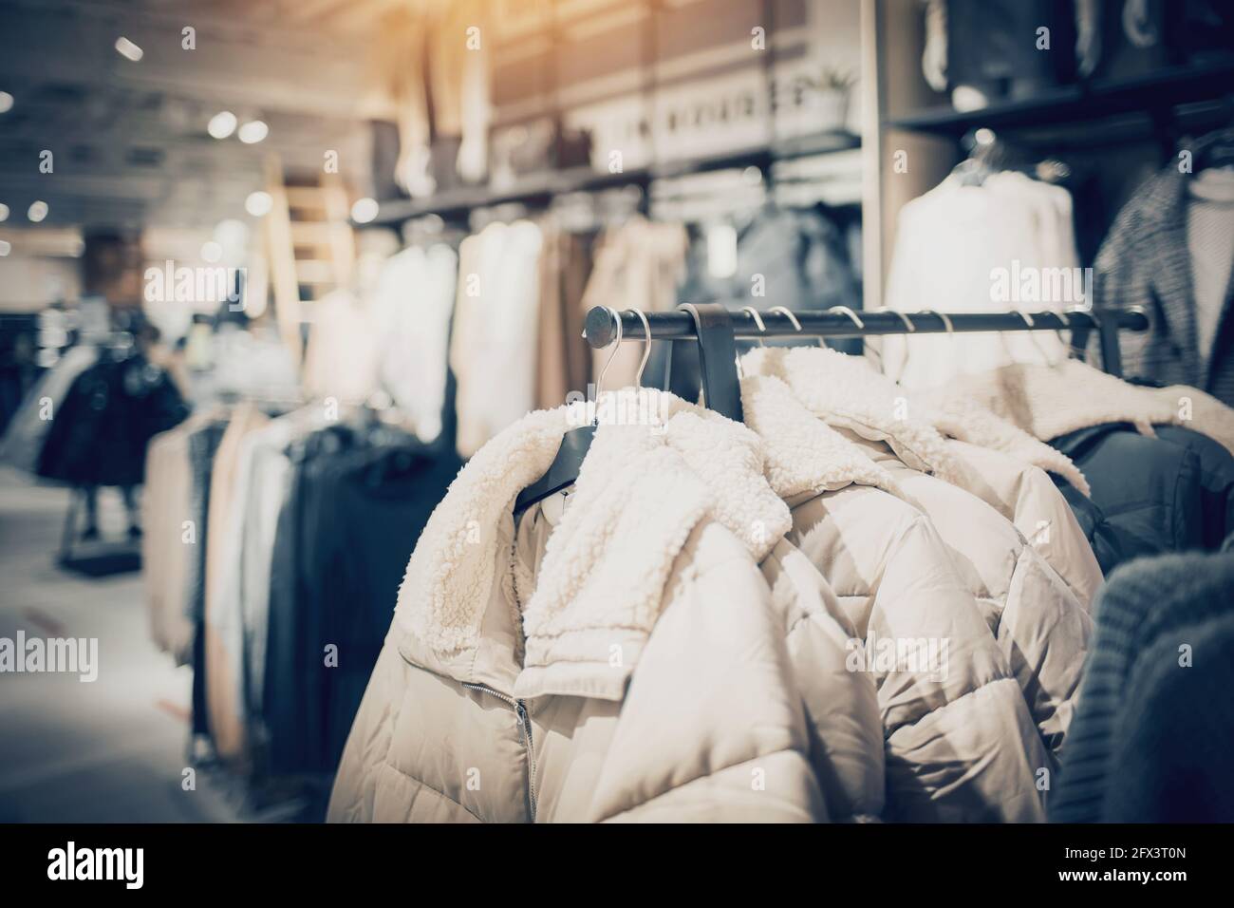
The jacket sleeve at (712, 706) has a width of 16cm.
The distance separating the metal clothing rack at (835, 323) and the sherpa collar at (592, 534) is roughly 45cm.
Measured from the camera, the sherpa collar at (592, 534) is 115cm away.
